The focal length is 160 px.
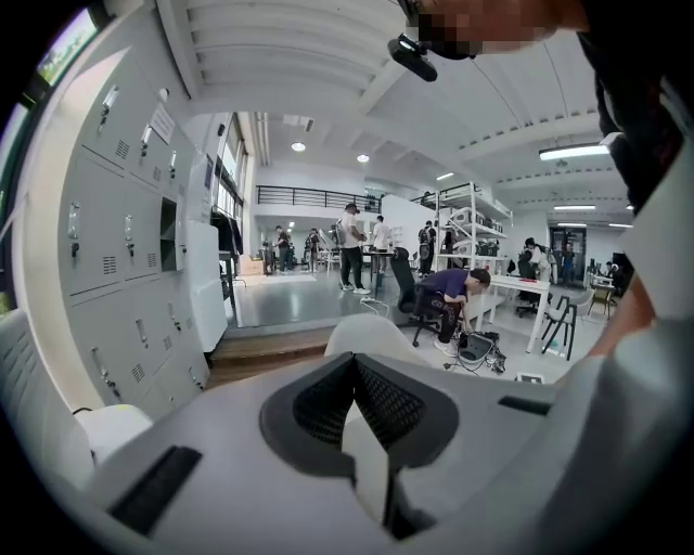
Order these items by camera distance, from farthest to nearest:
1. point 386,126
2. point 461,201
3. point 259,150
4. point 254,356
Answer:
point 259,150 > point 461,201 > point 386,126 > point 254,356

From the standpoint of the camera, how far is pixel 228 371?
1.020m

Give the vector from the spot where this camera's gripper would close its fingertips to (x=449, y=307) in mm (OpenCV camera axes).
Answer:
(983, 267, 1339)

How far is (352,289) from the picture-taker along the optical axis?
2.948 m

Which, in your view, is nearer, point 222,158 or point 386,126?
point 386,126

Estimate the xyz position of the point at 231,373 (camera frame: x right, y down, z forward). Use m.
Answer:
(-0.924, 0.778, 1.007)

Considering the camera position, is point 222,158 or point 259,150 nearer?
point 222,158

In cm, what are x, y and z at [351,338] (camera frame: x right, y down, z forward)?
(1.1, 23.2, 56.9)

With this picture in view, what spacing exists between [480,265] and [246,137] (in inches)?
266.22

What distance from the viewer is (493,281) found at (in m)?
1.591

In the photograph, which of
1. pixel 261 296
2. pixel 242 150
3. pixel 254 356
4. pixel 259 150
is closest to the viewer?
pixel 254 356

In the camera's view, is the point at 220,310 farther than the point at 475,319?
No

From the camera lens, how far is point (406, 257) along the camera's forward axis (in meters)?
1.998

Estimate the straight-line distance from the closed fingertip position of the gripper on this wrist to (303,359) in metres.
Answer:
1.462

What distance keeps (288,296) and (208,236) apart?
5.285ft

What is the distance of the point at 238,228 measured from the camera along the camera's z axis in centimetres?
255.8

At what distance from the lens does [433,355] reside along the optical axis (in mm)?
1473

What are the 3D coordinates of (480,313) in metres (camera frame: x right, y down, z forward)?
(1.737, 0.514, 1.781)

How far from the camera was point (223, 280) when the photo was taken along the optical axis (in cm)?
190.2

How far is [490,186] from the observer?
9.167 ft

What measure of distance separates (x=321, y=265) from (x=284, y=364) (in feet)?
14.258

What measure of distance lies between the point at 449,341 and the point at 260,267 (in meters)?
4.761

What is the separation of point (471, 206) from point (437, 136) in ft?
3.988

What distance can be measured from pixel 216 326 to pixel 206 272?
1.547 ft

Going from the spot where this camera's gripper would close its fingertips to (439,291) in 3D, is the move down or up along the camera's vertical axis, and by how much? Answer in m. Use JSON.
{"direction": "down", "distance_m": 0.109}

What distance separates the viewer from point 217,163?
2.293m

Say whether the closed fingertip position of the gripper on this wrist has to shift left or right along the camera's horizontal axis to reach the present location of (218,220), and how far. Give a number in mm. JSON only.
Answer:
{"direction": "left", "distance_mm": 2055}
